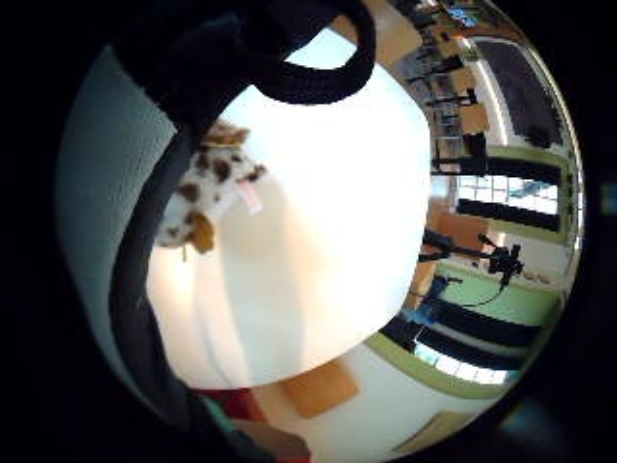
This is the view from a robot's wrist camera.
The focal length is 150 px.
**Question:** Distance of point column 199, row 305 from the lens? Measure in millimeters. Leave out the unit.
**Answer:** 126

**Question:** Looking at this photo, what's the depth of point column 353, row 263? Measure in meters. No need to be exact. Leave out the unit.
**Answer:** 0.24

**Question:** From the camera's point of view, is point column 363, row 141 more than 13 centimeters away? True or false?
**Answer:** true

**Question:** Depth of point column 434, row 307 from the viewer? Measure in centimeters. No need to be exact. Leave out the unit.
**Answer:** 162

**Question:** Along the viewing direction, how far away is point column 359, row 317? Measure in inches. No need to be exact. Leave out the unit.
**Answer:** 12

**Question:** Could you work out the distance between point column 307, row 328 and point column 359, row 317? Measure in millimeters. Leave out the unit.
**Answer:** 151

